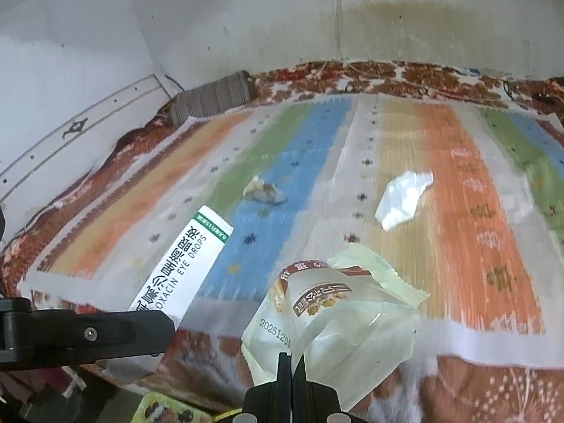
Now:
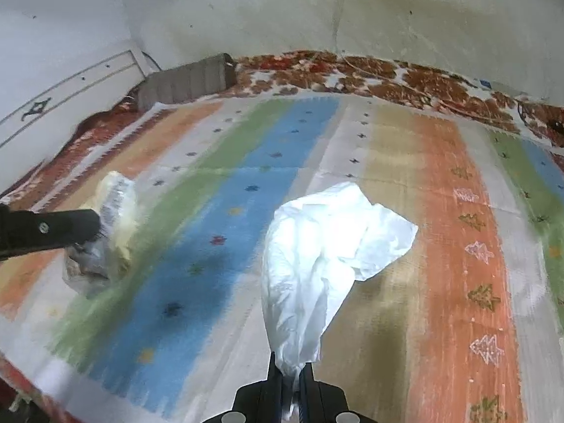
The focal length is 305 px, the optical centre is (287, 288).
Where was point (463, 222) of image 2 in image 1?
[460, 168]
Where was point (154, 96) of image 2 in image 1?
[187, 111]
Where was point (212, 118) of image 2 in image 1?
[245, 123]
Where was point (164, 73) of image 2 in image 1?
[190, 92]
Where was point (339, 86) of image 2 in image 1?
[349, 88]
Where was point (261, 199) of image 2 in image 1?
[303, 169]
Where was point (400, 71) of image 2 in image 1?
[399, 70]
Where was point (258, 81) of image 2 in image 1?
[278, 91]
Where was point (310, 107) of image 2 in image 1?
[328, 107]
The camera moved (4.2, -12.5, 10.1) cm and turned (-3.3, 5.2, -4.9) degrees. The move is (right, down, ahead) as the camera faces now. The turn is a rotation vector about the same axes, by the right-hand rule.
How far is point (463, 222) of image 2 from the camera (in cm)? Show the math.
Same point in image 1: (460, 168)
Lens distortion: too large to triangulate
Depth by eye ~ 37.4 cm
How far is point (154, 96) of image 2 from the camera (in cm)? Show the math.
Same point in image 1: (187, 111)
Lens distortion: too large to triangulate
Depth by eye ~ 88.2 cm
